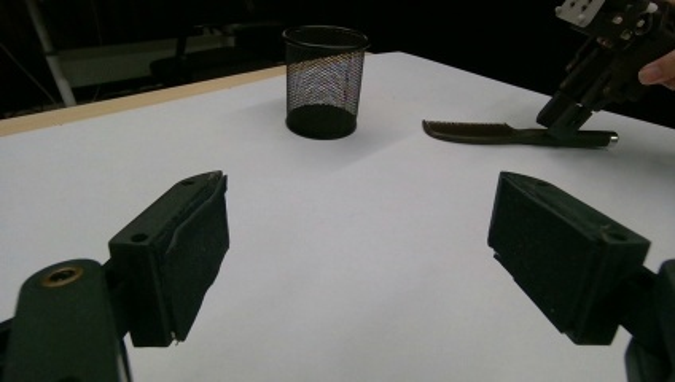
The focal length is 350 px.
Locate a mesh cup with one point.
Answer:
[323,80]

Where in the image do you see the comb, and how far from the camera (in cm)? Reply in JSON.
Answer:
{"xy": [486, 132], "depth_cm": 39.8}

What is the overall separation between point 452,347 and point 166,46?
1.738 metres

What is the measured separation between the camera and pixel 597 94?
0.344 meters

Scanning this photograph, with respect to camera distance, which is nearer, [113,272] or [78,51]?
[113,272]

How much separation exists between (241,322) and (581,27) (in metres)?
0.391

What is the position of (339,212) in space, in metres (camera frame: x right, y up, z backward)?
(0.002, -0.017, -0.281)

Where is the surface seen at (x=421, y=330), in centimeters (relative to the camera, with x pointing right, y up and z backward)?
(4.9, -8.1, -20.1)

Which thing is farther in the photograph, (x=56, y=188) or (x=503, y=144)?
(x=503, y=144)

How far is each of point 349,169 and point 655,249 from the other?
259 millimetres

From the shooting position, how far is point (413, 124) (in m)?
0.427

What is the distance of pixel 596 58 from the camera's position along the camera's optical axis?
13.81 inches

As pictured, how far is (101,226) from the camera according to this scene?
24.7cm

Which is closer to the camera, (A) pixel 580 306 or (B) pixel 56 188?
(A) pixel 580 306

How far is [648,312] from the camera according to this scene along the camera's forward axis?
65 millimetres

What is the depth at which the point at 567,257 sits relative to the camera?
76 millimetres

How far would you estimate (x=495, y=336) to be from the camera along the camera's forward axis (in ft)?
0.660

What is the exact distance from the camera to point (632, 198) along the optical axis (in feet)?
1.094

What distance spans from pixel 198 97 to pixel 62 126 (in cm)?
14.8
